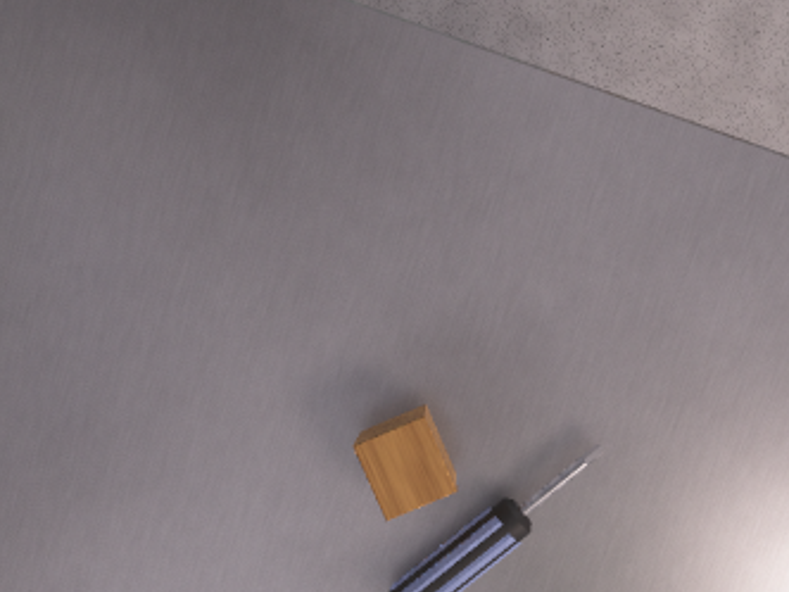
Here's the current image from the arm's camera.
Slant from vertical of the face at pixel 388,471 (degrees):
90
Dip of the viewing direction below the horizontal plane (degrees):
86
